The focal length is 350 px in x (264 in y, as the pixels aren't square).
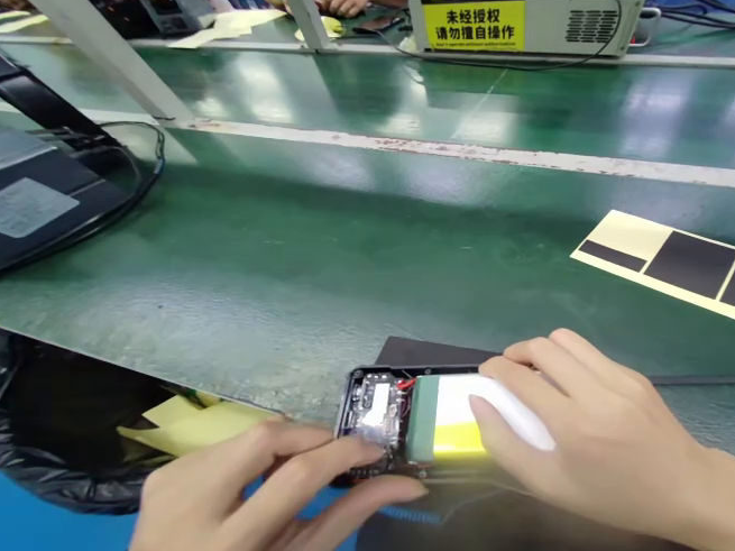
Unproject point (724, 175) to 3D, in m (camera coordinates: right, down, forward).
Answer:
(0.406, -0.153, 0.302)

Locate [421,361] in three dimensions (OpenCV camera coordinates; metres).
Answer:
(0.044, 0.089, 0.279)

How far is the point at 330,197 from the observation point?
44.1 cm

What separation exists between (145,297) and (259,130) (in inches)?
15.48

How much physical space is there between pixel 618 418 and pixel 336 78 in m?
1.122

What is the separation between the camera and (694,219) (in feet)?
0.928

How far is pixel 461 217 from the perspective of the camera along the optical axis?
14.27 inches

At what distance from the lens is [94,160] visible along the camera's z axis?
57.3 centimetres

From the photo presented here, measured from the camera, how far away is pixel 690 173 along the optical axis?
31.4 cm

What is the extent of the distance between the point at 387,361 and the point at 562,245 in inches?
8.34

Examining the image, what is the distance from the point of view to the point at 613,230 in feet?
0.975

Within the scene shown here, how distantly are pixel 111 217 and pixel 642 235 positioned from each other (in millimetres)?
623

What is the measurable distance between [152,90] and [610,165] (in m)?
0.697

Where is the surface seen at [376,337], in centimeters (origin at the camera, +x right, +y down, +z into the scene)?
(1.0, 6.7, 30.2)

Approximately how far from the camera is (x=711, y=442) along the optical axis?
0.183 metres

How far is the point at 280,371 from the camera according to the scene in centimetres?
31.1

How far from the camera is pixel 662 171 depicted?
32.6cm

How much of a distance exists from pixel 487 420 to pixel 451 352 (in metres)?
0.099
